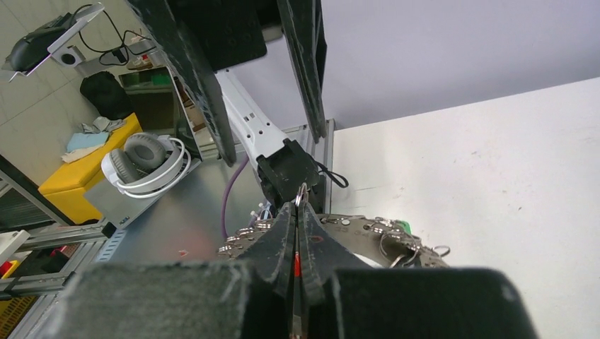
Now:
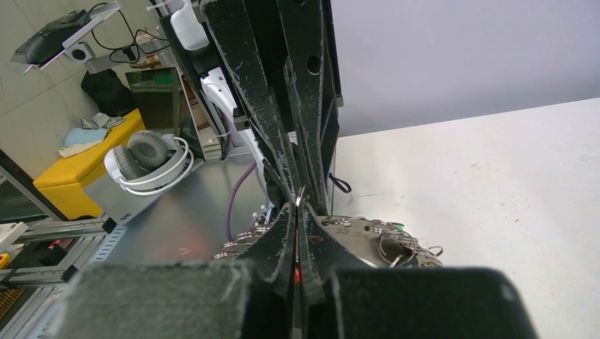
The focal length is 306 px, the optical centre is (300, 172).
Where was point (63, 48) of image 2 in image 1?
[48, 53]
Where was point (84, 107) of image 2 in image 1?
[84, 112]
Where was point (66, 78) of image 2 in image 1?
[65, 83]
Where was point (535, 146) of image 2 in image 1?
[538, 130]
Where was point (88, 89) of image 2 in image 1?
[87, 93]
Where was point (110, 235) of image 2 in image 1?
[110, 239]
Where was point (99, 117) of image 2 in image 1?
[100, 121]
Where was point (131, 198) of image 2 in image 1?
[130, 202]
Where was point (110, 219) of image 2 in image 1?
[109, 223]
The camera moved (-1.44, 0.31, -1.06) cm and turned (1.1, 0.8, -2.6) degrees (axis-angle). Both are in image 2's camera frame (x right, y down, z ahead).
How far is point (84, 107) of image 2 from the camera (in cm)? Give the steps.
Same point in image 1: (84, 112)
Lens distortion: small
With the camera's turn undone = (84, 112) rotated by (-1.1, -0.8, 2.6) degrees = (81, 108)
Disparity in x = 81 - 84 = -3 px, too small to triangulate
Depth by eye ~ 260.8 cm
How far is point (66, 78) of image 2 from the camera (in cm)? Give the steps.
Same point in image 1: (65, 83)
Lens distortion: small
With the camera's turn undone = (65, 83) rotated by (-1.1, -0.8, 2.6) degrees = (64, 78)
Disparity in x = 64 - 66 = -2 px, too small to triangulate
Depth by eye ~ 248.5 cm
